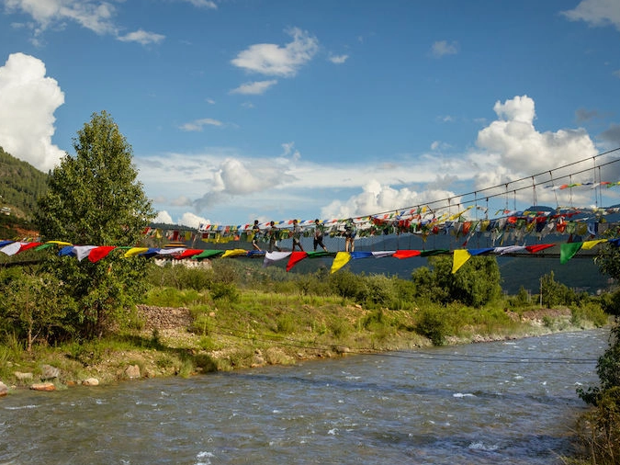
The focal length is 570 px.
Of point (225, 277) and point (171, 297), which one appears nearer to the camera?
point (171, 297)

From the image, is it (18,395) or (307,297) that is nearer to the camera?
(18,395)

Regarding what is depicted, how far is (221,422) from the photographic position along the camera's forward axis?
51.9 feet

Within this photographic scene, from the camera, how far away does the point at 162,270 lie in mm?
43324

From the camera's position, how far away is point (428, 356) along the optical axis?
31136mm

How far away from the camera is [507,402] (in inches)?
751

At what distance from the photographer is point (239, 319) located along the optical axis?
31.9m

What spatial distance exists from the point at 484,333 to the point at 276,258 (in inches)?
1200

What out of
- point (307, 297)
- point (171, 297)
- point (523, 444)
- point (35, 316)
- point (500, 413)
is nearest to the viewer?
point (523, 444)

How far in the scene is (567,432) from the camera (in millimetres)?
15123

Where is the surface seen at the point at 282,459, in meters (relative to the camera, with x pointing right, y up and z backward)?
(-0.62, -5.09, -12.68)

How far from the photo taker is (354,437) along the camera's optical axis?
14489mm

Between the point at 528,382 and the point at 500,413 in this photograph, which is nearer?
the point at 500,413

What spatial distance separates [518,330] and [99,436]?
124 feet

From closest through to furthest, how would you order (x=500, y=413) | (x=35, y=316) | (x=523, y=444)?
(x=523, y=444) < (x=500, y=413) < (x=35, y=316)

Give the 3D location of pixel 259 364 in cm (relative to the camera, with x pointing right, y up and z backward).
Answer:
(-234, -610, -2618)

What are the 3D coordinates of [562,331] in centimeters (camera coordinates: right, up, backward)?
(2193, -858, -4916)

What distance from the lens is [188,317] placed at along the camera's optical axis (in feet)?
97.1

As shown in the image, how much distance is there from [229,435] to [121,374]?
8341 mm

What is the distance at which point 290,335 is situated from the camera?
31.9 meters

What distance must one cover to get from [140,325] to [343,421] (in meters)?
13.4

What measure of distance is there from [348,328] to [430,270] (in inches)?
882

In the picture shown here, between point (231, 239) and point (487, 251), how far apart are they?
633 inches
